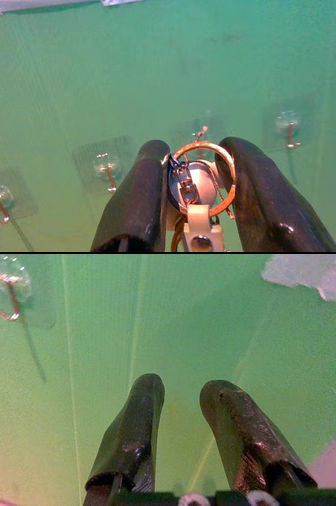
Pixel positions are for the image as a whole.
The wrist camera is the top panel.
Query: How far away does the surface at (304, 25) sit from the point where this was shot? Spell it out.
Result: One hundred ninety-three millimetres.
Query: Camera distance of the surface at (263, 134)? Spell it out.
Result: Two hundred twenty-nine millimetres.
Query: Calculate the distance from the surface at (186, 179) to the surface at (330, 42). Spell it out.
Result: One hundred ninety-eight millimetres.
Query: Which is closer to the camera if you compare the surface at (330, 42) and the surface at (205, 235)?
Result: The surface at (205, 235).
Query: i need the depth for the surface at (200, 245)
Spell it out.
Result: Seventy-six millimetres.
